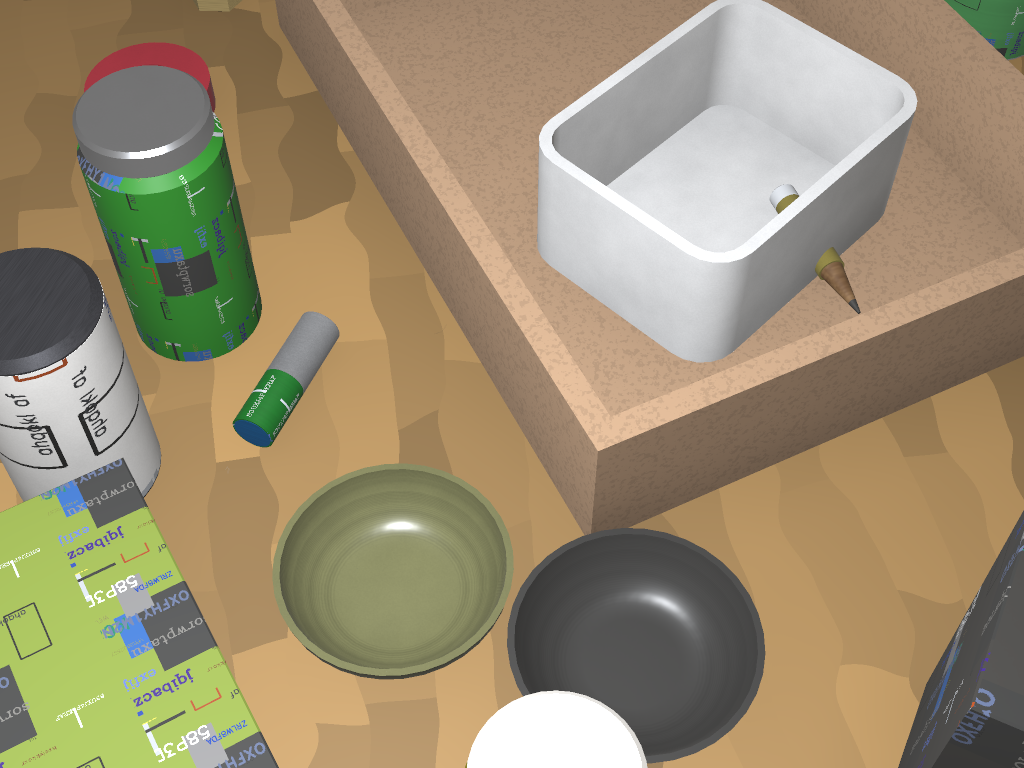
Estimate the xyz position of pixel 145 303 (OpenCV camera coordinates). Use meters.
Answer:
(-0.171, -0.038, 0.648)

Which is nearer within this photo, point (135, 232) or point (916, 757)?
point (916, 757)

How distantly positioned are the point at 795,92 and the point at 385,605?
0.36 meters

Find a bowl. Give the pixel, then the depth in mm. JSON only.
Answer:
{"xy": [393, 571], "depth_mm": 612}

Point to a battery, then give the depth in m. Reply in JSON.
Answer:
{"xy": [286, 379], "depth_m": 0.655}

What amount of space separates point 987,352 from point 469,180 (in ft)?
0.93

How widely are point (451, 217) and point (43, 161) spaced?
269 millimetres

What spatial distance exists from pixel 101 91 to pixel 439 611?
0.27m

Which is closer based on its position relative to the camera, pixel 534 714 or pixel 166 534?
pixel 534 714

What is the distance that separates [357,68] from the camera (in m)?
0.70

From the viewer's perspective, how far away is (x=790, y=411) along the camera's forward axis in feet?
2.02

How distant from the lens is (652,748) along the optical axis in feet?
1.81

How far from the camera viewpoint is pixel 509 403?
664mm

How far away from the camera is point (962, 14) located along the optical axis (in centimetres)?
79.5

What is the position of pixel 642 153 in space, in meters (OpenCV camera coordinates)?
(0.071, -0.126, 0.759)

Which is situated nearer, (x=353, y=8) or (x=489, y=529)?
(x=489, y=529)

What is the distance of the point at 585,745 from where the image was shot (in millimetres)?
470

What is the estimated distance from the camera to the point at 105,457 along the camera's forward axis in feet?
1.95

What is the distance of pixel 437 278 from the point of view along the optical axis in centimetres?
70.6
